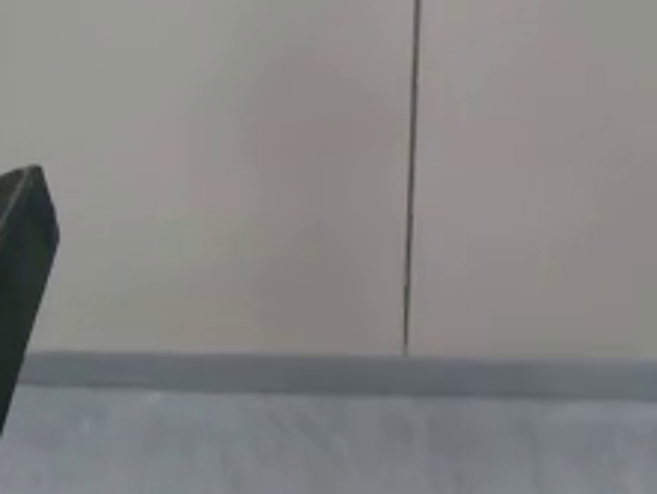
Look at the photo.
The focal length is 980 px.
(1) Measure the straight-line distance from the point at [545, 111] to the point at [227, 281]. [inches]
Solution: It's about 11.1 inches.
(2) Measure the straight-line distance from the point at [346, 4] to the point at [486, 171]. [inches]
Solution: It's about 6.3 inches.
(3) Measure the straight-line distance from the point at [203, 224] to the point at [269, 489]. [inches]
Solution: It's about 10.4 inches.
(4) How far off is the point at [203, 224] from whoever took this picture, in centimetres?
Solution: It's roughly 71.6 centimetres from the lens.
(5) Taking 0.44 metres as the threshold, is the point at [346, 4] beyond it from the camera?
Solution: yes
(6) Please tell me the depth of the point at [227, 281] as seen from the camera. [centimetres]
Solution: 75.6 centimetres, roughly.
